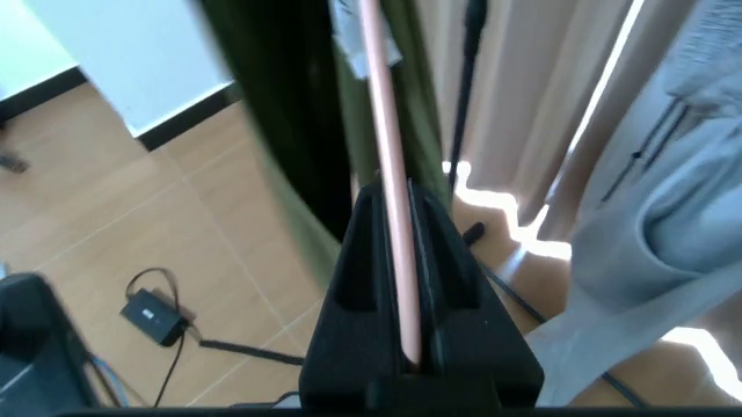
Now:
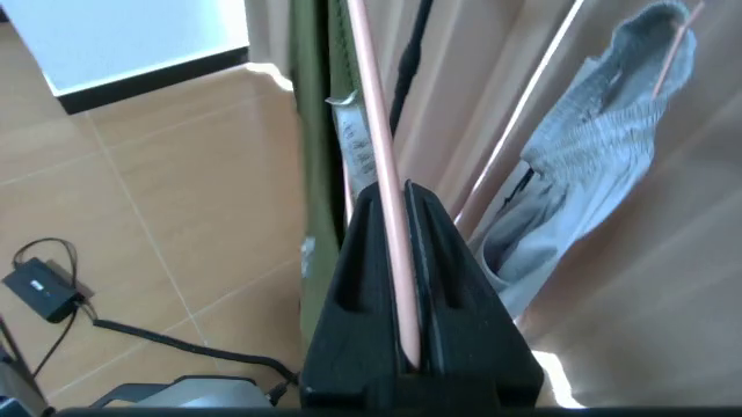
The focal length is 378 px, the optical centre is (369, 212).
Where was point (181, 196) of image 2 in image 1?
[257, 211]
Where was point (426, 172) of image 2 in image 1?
[503, 142]
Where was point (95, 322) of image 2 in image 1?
[201, 343]
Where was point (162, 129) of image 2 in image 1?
[230, 149]
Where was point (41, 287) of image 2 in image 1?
[151, 315]
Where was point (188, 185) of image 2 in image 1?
[262, 199]
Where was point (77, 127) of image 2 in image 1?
[157, 162]
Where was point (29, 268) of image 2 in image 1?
[139, 298]
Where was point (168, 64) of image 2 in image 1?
[225, 85]
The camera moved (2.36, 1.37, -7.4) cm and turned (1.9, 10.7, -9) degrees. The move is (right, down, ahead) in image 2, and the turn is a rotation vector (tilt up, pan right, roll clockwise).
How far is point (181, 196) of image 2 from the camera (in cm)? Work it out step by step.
Match in image 1: (257, 211)
Lens distortion: small
With the camera's turn undone = (257, 211) rotated by (-1.9, -10.7, 9) degrees = (176, 199)
Parallax in x = 176 - 181 = -5 px, too small to triangulate
Estimated depth ≈ 133.2 cm
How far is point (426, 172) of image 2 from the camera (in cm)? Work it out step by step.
Match in image 1: (503, 142)
Lens distortion: small
With the camera's turn undone = (503, 142) rotated by (-1.9, -10.7, 9) degrees = (435, 173)
Parallax in x = 435 - 426 = 9 px, too small to triangulate
Estimated depth ≈ 116.8 cm
